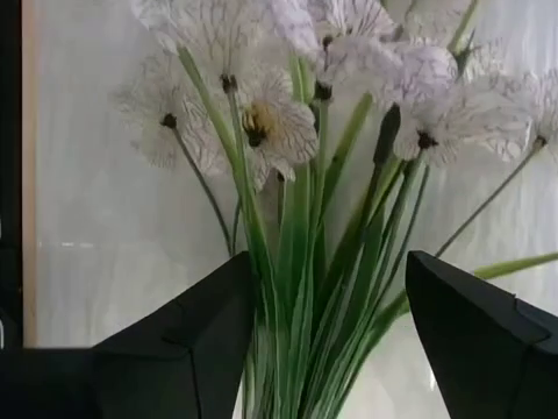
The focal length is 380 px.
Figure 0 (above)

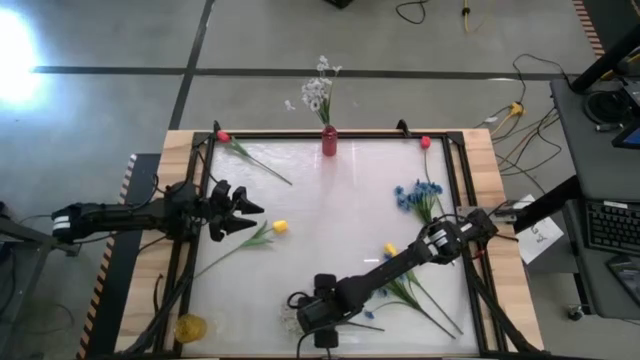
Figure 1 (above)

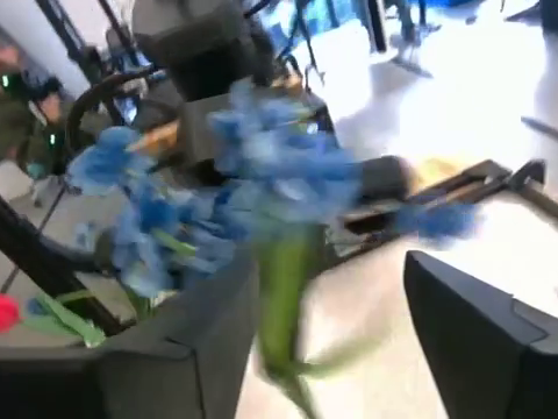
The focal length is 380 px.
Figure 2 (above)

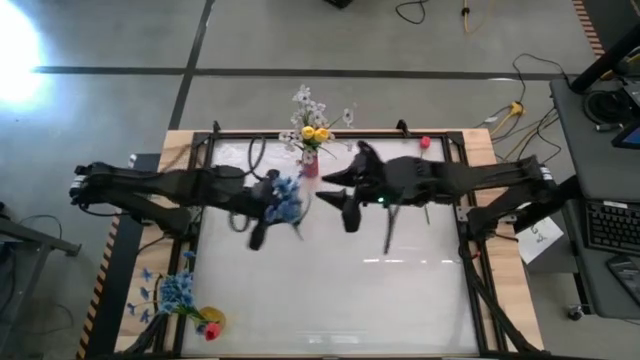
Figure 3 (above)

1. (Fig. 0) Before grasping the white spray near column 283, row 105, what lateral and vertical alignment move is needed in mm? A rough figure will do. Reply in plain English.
Slide 17 mm to the left and 45 mm up.
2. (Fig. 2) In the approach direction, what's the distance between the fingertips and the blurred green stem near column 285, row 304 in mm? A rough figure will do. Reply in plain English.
About 65 mm.
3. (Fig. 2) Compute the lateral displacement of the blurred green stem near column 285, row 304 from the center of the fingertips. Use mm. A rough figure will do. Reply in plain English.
My estimate is 20 mm to the left.
